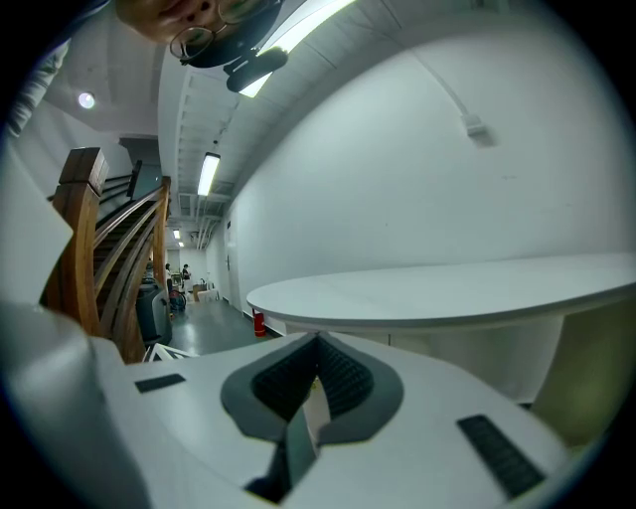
[request] Say the depth of the surface at [197, 320]. I need it in metres. No need to be exact. Format: JSON
[reply] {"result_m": 2.1}
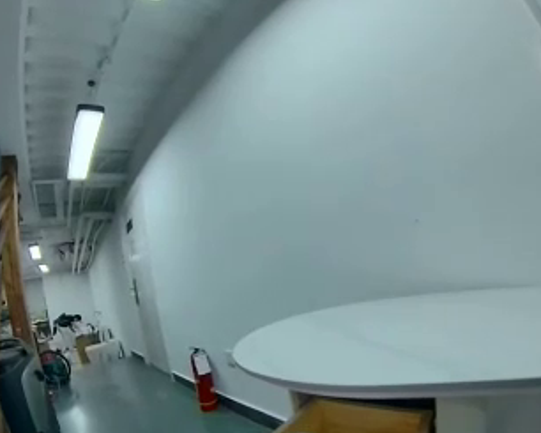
[request] Say the depth of the surface at [213, 363]. I need it in metres. No need to be exact. Format: JSON
[reply] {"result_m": 1.6}
